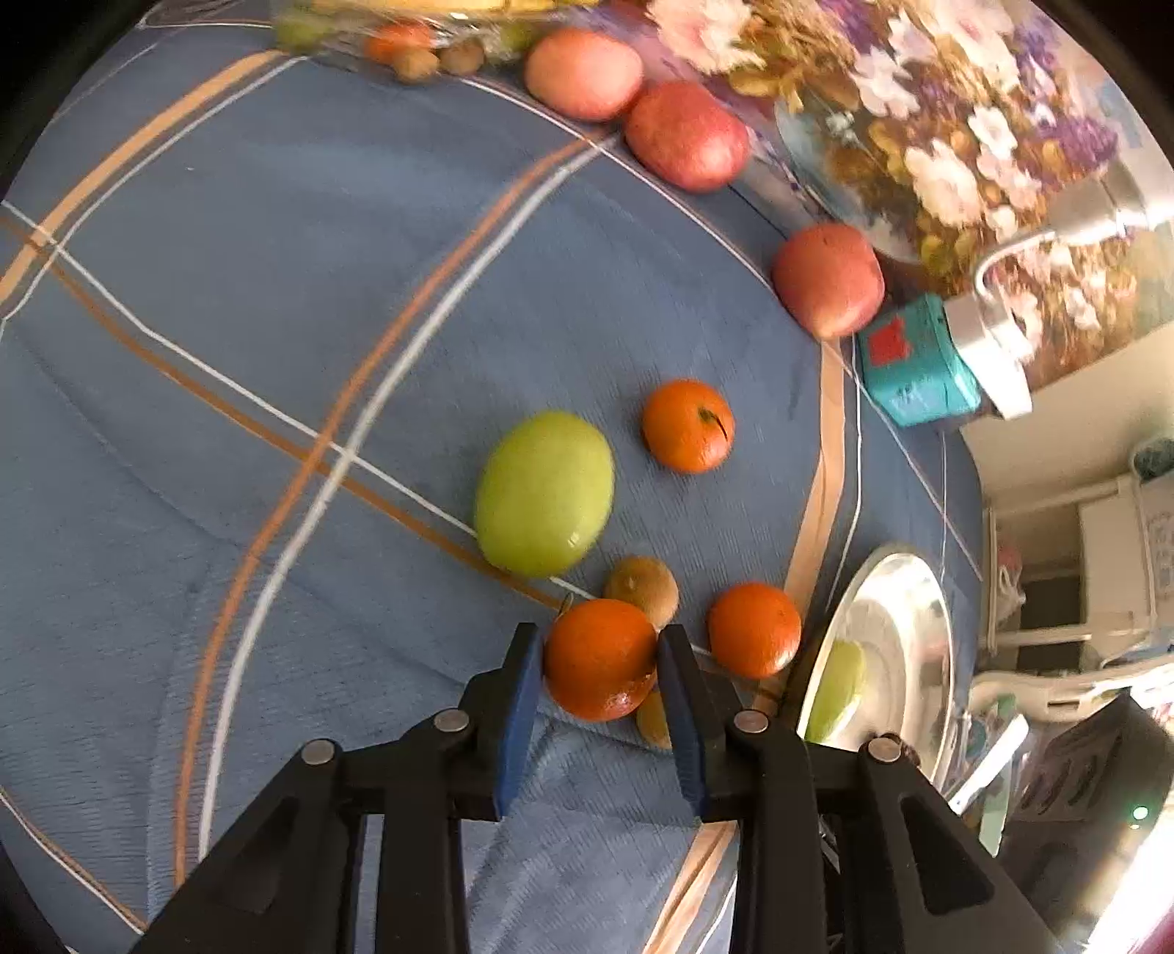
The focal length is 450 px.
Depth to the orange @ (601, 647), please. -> From where the picture was taken, the orange @ (601, 647) is about 113 mm away.
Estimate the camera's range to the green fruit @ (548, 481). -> The range from the camera to the green fruit @ (548, 481) is 123 mm.
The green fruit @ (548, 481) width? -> A gripper closing on the green fruit @ (548, 481) needs an opening of about 39 mm.
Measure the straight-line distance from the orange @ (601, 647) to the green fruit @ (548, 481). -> Taking depth into account, the orange @ (601, 647) and the green fruit @ (548, 481) are 47 mm apart.
